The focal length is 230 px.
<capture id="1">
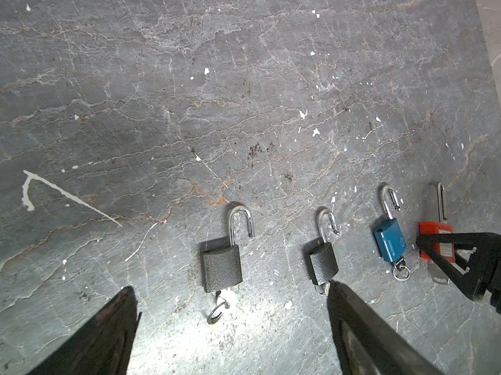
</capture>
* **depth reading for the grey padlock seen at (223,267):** 7 in
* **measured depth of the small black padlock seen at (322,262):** 9 in
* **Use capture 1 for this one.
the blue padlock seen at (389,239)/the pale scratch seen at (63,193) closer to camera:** the pale scratch
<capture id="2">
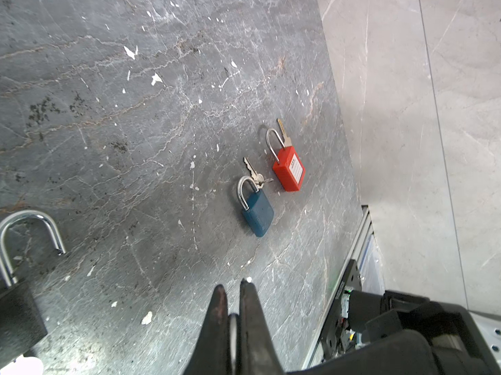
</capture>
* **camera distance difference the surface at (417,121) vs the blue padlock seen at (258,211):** 12 in
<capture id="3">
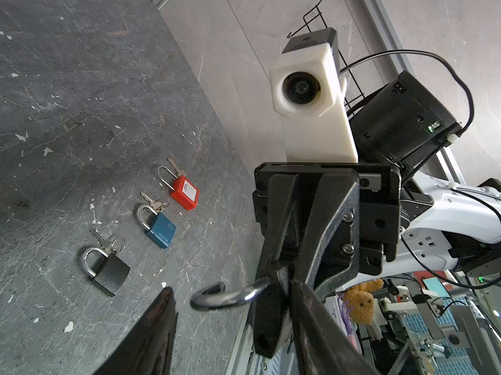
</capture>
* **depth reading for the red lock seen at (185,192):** 15 in
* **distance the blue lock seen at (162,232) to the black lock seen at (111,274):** 3 in
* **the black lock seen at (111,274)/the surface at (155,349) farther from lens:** the black lock seen at (111,274)
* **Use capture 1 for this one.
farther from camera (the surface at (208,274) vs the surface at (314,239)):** the surface at (314,239)
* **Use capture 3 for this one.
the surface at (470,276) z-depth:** 15 in
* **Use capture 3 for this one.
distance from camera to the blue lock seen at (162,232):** 13 in
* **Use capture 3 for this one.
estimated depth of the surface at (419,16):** 22 in
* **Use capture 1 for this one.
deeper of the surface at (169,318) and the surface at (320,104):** the surface at (320,104)
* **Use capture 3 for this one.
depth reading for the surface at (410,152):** 8 in
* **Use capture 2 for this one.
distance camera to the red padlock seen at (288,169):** 12 in
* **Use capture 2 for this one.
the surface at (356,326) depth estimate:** 17 in
